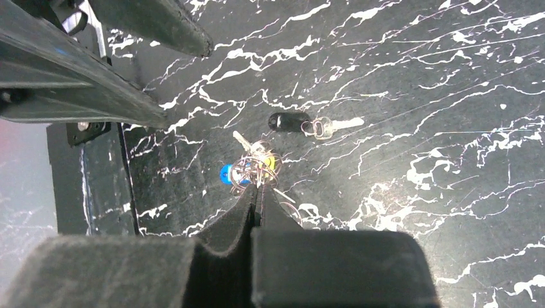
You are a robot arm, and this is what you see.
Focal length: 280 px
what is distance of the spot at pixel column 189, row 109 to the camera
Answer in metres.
About 0.357 metres from the camera.
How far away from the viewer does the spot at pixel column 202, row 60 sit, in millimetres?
About 367 millimetres.
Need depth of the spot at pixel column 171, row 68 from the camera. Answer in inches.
I'd say 15.0 inches.
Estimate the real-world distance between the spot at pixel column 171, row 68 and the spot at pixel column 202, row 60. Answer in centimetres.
The distance is about 4.8 centimetres.
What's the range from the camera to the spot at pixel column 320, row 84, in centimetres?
Depth: 31.4 centimetres.
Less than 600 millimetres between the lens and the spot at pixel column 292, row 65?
yes
